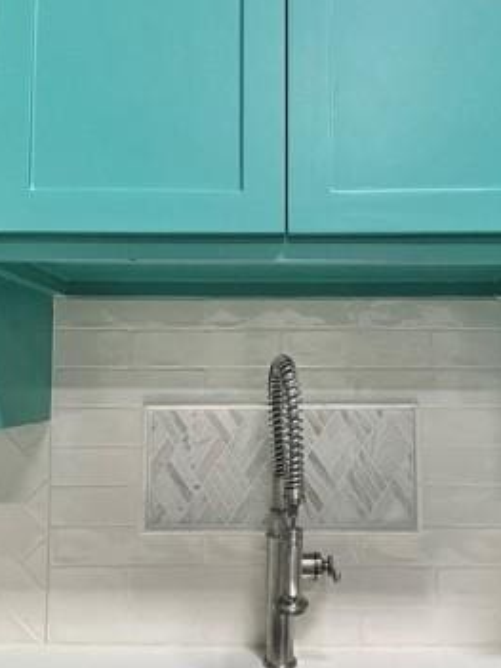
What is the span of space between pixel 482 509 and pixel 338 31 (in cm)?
80

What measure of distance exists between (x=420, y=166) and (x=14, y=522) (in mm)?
890

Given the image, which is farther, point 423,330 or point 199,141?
point 423,330

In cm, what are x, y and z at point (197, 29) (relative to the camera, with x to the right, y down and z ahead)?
(-7, -39, 89)

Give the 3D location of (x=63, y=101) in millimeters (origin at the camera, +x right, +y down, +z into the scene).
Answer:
(-240, -299, 895)

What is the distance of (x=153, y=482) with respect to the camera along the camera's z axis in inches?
46.7

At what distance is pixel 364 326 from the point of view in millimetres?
1192

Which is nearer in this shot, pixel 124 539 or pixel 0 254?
pixel 0 254

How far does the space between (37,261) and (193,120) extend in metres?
0.28

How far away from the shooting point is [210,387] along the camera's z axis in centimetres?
119

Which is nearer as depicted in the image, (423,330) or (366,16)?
(366,16)

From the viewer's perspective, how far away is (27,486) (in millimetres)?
1197

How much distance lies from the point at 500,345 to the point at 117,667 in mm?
836

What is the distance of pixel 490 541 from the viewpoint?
3.80ft

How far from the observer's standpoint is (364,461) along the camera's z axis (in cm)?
117

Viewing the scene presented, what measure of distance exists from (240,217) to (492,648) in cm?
85

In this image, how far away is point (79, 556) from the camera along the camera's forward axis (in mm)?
1180

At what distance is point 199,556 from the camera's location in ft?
3.85

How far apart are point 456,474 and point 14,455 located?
77 centimetres

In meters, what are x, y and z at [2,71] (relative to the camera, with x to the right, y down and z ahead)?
(-0.32, -0.34, 0.90)

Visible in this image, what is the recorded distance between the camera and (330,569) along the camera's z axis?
1.04m
